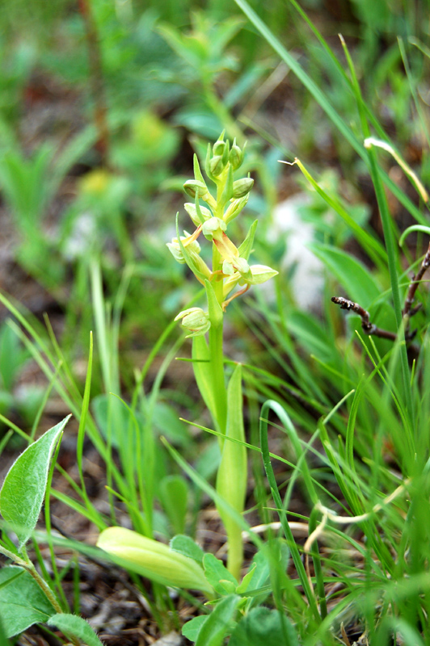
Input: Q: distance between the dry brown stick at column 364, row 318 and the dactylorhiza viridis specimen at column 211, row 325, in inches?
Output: About 2.0 in, straight-line.
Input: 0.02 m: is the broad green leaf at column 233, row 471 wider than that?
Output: no
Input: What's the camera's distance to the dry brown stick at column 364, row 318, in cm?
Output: The camera is 21.0 cm from the dry brown stick at column 364, row 318.
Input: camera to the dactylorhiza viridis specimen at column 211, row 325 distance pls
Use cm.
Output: 18.9 cm, roughly.
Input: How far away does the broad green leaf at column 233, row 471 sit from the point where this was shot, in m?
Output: The depth is 0.199 m.
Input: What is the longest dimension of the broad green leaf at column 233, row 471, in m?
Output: I make the broad green leaf at column 233, row 471 about 0.060 m.
